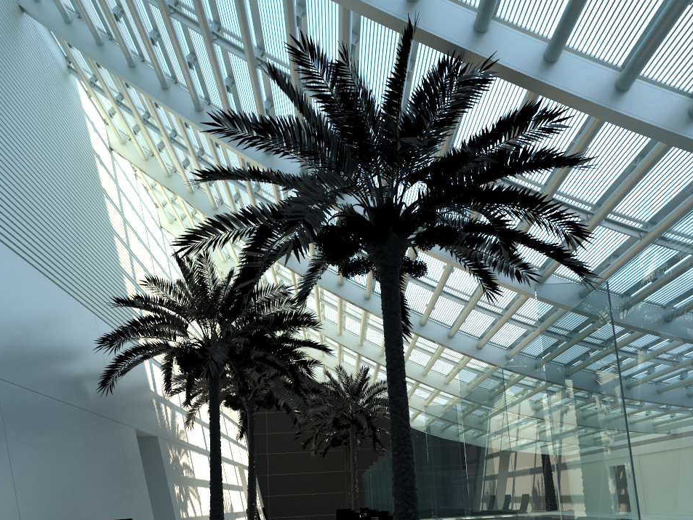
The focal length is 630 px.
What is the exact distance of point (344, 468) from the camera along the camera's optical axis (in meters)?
33.0

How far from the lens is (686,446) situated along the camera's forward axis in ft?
11.0

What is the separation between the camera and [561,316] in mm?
4318

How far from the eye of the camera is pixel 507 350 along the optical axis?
19656 mm

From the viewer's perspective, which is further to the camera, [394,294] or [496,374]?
[394,294]

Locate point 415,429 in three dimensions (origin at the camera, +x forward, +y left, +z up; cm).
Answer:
(1230, -138, -336)

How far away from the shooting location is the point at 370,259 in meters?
8.80

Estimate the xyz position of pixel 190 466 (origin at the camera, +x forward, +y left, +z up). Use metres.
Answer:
(19.20, 4.93, -6.44)

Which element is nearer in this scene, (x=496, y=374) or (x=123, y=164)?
(x=496, y=374)

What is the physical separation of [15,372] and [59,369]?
1763 millimetres

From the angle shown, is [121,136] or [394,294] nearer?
[394,294]

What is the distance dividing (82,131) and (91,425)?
982 centimetres

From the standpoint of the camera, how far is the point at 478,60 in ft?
28.2

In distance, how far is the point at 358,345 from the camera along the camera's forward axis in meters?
25.7

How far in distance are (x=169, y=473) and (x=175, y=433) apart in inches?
88.5

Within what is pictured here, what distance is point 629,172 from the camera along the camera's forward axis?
390 inches

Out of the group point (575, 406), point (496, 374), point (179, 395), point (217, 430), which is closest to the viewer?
point (575, 406)

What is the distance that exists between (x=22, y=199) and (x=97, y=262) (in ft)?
12.8

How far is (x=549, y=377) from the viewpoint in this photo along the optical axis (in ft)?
13.7

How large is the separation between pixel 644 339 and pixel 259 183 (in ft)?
48.8

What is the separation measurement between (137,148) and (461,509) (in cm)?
1627

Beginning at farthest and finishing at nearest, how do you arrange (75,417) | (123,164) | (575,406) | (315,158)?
(123,164)
(75,417)
(315,158)
(575,406)

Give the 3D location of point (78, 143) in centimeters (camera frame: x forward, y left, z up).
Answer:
(1776, 714, 302)
